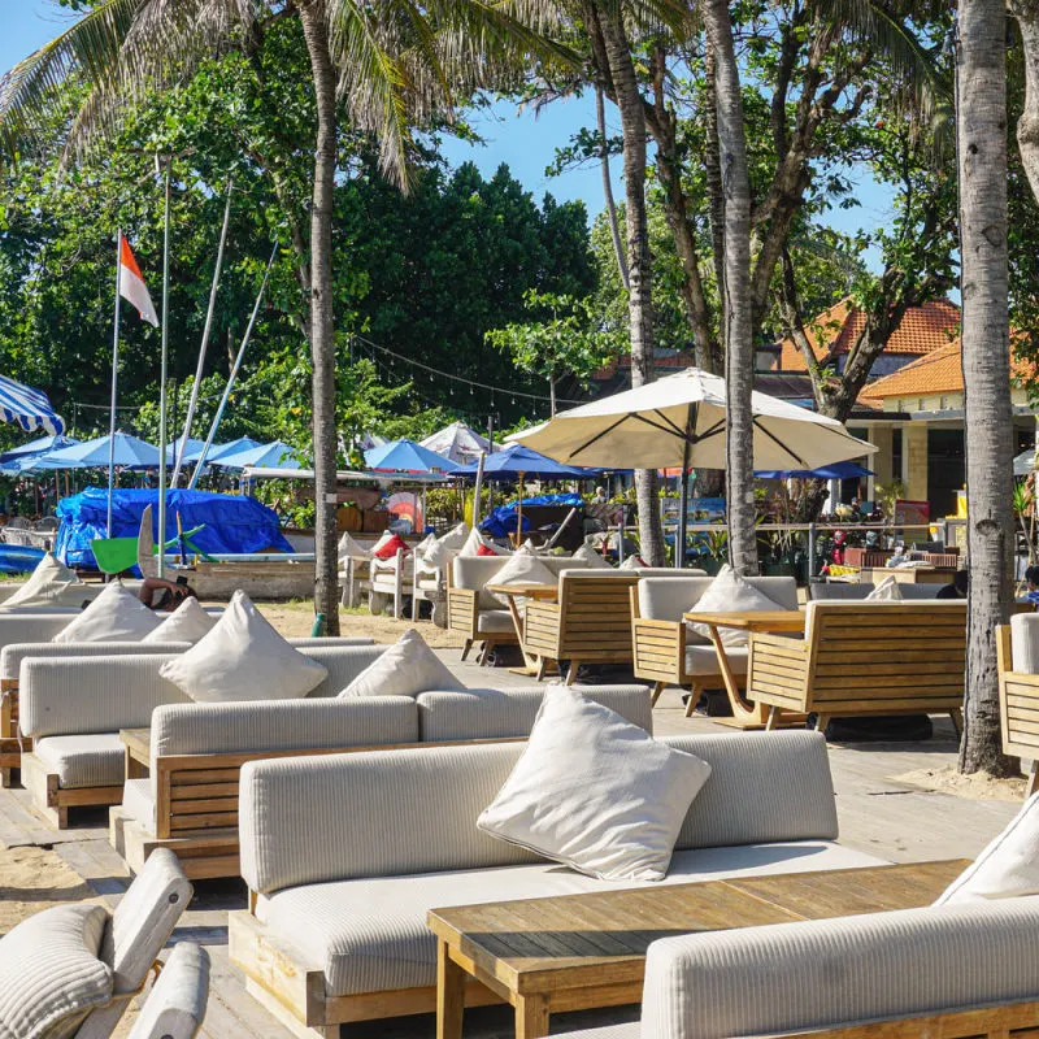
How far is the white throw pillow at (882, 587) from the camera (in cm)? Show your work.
Edge pixels: (864, 598), (902, 598)
Real span ≈ 25.0 cm
Span in pixels = 902 - 864 = 38 px
Focal length ≈ 1430 px
Depth = focal length × real span / span in pixels = 1430 × 25.0 / 38 = 940.8 cm
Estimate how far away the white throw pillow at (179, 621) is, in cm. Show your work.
Edge pixels: (193, 597), (149, 644)
Real span ≈ 32.5 cm
Span in pixels = √((193 - 149)² + (644 - 597)²) = 64 px
Depth = focal length × real span / span in pixels = 1430 × 32.5 / 64 = 726.2 cm
